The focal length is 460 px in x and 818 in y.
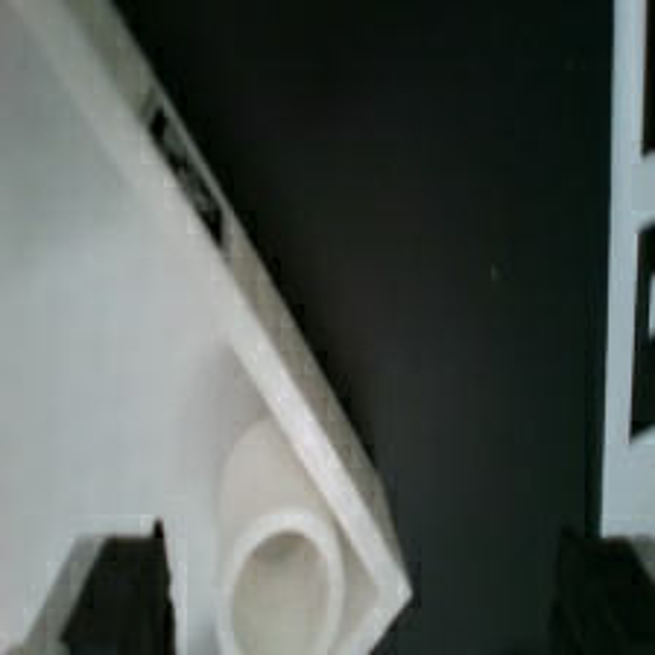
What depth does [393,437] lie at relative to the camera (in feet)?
0.501

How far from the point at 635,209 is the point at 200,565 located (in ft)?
0.515

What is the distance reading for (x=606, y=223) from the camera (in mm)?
153

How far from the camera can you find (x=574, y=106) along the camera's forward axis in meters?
0.141

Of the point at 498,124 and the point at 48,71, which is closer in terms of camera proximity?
the point at 48,71

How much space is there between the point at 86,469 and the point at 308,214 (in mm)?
74

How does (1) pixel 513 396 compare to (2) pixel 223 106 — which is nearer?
(2) pixel 223 106

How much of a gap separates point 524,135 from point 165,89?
4.03 inches

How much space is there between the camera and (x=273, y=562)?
14.7 cm

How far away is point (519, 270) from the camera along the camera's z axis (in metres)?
0.149

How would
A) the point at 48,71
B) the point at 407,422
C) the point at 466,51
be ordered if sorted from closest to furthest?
1. the point at 48,71
2. the point at 466,51
3. the point at 407,422

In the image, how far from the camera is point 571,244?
0.498ft

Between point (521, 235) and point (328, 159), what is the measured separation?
0.211 feet

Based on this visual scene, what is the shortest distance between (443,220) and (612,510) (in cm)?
10.8

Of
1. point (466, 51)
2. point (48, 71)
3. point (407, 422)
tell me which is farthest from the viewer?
point (407, 422)

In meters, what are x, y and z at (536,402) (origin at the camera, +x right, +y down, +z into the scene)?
(0.072, 0.016, 0.163)

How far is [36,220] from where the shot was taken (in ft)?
0.374

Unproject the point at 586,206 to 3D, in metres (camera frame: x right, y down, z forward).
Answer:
(0.082, -0.021, 0.150)

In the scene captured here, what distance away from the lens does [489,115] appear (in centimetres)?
13.6

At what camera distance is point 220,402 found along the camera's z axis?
0.135 meters

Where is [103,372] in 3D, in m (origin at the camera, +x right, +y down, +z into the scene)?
(-0.062, 0.008, 0.125)

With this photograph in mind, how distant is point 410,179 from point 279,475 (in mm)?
61

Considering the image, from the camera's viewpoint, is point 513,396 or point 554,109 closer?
point 554,109
